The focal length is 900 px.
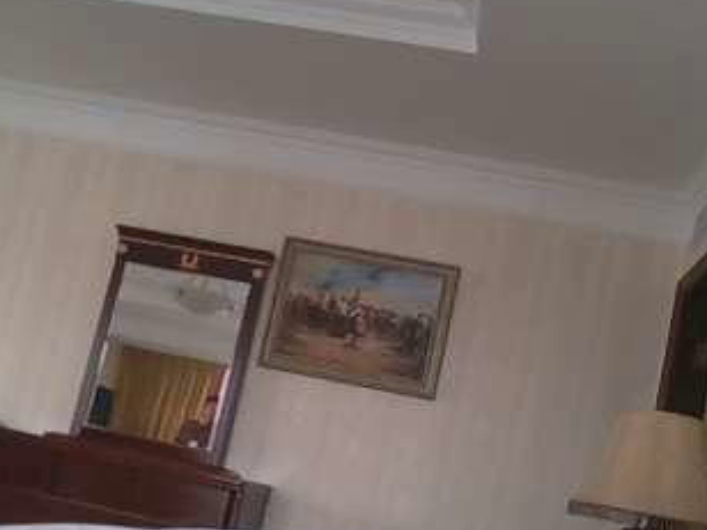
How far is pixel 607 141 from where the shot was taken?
3.629 meters

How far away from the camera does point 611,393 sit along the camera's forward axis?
12.407ft

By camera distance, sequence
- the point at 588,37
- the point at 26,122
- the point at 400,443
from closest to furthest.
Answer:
the point at 588,37
the point at 400,443
the point at 26,122

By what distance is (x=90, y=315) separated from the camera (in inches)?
163.22

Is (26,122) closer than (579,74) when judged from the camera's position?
No

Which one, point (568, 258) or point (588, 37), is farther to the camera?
point (568, 258)

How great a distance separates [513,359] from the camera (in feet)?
12.701

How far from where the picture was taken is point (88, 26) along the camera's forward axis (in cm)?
368.8

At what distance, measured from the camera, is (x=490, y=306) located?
3946 mm

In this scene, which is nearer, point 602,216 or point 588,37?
point 588,37

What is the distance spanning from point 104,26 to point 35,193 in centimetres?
104.8

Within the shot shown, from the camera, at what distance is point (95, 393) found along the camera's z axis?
13.127ft

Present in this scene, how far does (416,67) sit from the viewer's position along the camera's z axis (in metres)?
3.421

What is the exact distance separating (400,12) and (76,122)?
1893mm

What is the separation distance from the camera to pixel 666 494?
2.329 metres

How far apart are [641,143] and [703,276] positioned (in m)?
0.578

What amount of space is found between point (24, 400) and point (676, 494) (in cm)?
293.7

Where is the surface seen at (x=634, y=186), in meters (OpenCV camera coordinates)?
(1.238, -0.337, 4.000)

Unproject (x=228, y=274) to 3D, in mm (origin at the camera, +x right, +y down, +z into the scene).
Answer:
(-558, 48, 4075)

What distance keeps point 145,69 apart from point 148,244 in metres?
0.747

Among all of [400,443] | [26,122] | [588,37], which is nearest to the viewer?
[588,37]

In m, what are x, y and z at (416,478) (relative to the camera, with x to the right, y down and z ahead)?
(0.272, 0.916, 3.777)

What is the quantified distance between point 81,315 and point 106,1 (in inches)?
56.02
